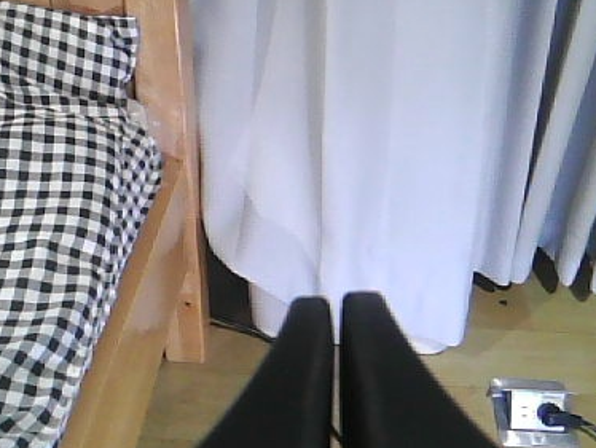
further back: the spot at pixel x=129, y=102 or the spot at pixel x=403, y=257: The spot at pixel x=403, y=257.
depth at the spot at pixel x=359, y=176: 109 cm.
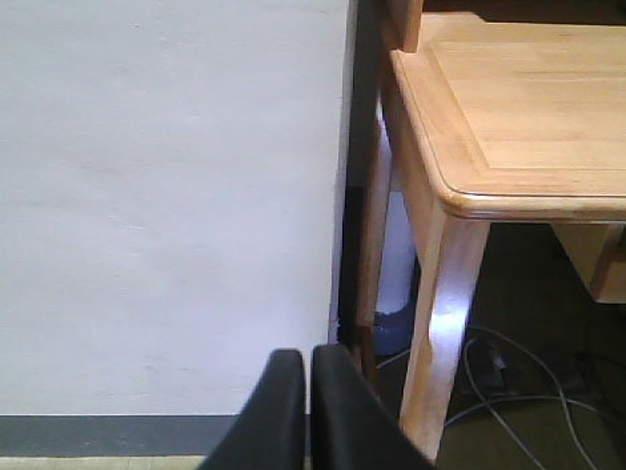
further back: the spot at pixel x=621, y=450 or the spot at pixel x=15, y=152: The spot at pixel x=621, y=450.
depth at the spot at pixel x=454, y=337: 65 cm.
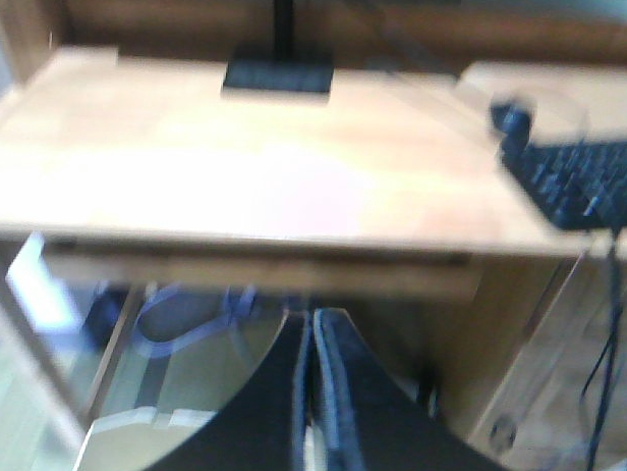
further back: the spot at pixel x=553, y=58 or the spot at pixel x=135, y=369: The spot at pixel x=135, y=369.
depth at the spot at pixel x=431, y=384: 124 cm.
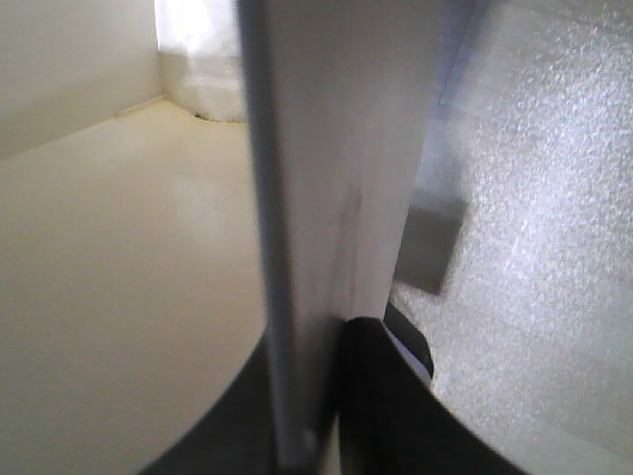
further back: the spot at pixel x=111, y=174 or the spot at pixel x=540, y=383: The spot at pixel x=540, y=383.
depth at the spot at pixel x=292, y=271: 8 cm.
